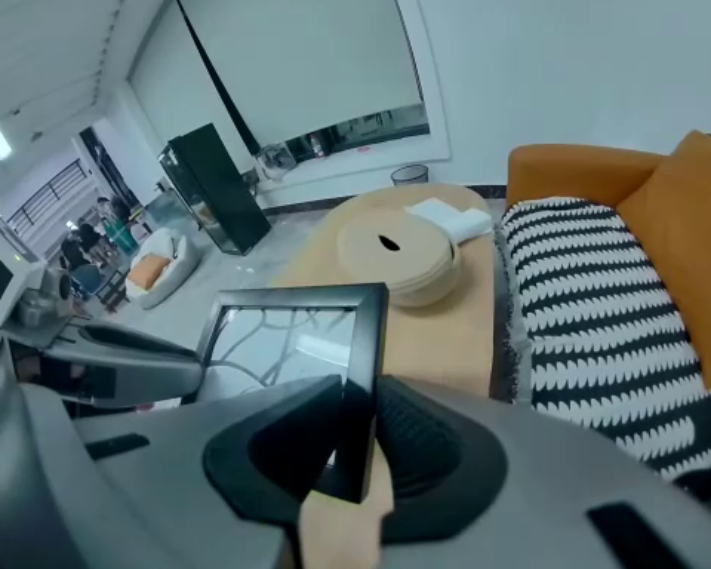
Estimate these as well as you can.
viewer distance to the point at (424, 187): 63.1 cm
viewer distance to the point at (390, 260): 31.9 cm
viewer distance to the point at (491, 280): 33.9 cm
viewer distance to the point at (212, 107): 160.5 cm
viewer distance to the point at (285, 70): 117.0 cm
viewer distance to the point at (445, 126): 100.1 cm
